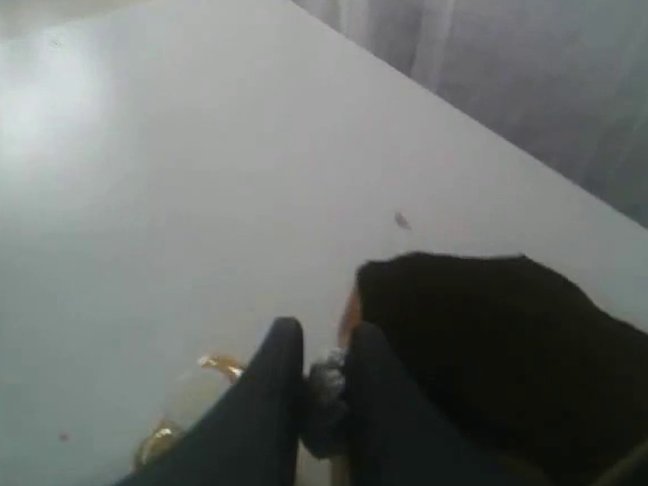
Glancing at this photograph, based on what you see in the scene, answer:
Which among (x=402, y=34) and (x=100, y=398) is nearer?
(x=100, y=398)

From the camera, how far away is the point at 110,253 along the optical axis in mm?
585

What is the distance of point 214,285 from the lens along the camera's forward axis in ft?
1.824

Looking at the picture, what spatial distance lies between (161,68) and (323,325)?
511 mm

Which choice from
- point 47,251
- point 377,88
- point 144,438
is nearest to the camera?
point 144,438

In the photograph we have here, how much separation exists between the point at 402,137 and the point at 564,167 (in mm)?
271

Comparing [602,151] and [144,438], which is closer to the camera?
[144,438]

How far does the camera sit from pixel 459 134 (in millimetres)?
704

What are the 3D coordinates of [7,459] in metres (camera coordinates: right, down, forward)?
(-0.249, 0.170, 0.450)

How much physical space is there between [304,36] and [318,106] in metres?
0.191

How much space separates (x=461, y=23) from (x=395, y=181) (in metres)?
0.341

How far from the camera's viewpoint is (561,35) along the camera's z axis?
70.5cm

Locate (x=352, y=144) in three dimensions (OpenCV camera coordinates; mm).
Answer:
(36, -124, 694)

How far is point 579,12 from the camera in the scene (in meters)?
0.669

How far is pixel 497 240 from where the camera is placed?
589 millimetres

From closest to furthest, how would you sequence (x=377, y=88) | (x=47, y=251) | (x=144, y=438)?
(x=144, y=438) → (x=47, y=251) → (x=377, y=88)

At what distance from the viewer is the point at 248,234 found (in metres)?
0.599

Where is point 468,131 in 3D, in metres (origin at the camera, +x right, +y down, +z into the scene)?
(0.186, -0.144, 0.709)

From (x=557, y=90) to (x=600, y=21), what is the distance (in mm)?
112

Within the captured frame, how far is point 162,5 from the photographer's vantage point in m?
0.946

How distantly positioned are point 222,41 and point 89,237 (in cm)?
42.3

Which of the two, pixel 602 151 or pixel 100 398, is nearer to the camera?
pixel 100 398

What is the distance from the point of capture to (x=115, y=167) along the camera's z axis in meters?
0.676
